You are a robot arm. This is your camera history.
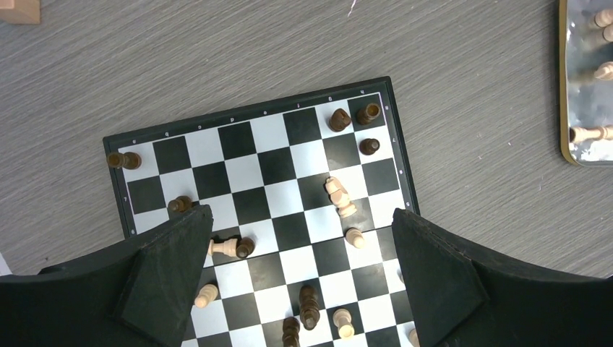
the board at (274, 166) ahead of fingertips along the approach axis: 12 centimetres
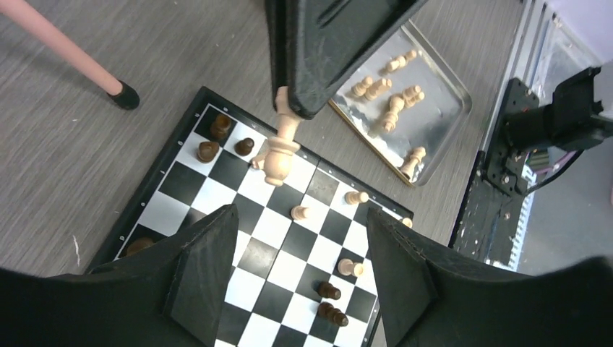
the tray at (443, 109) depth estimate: 45 centimetres
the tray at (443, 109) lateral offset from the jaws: 20 centimetres to the right
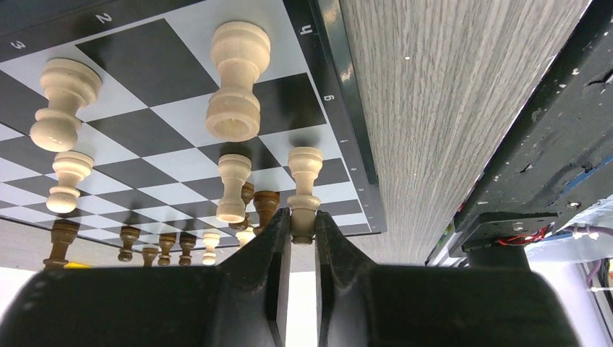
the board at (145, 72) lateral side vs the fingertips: Left
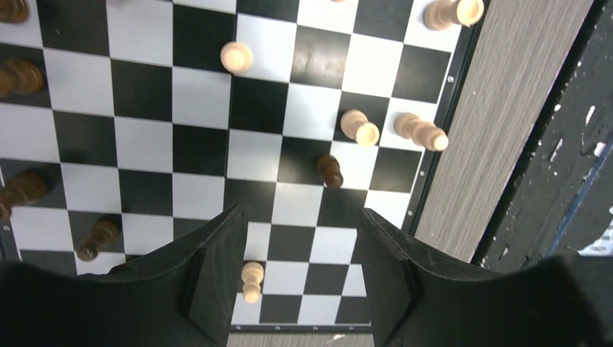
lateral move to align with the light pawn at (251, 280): 3 centimetres to the left
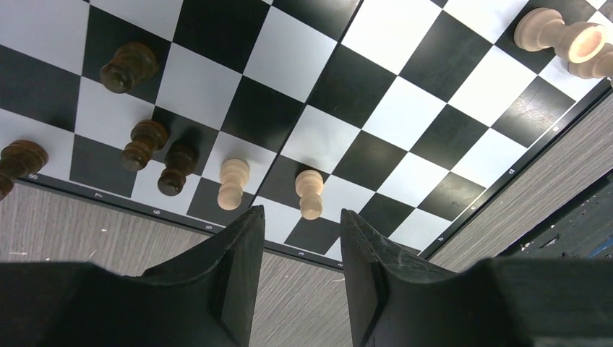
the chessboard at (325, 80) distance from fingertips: 6 centimetres
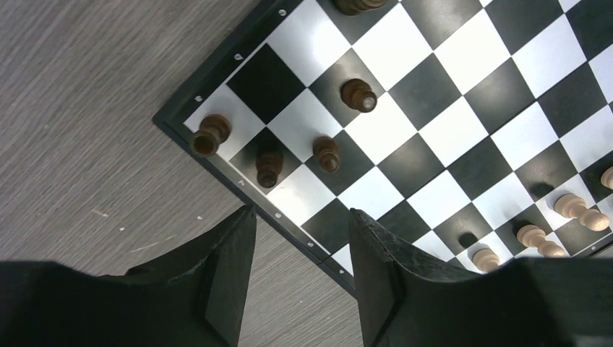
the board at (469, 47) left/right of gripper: Right
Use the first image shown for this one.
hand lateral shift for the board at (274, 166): 3 centimetres to the left
